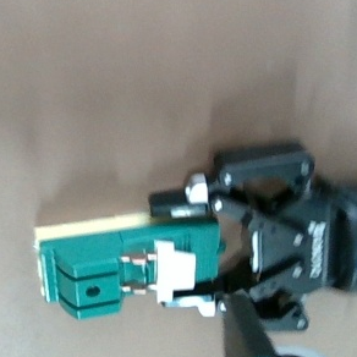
line length the surface at (33, 265) to the switch located at (117, 275) = 7.0 centimeters
distance camera to the surface at (13, 51) = 25.8 centimeters
the surface at (153, 123) z distance from camera = 30.4 centimeters
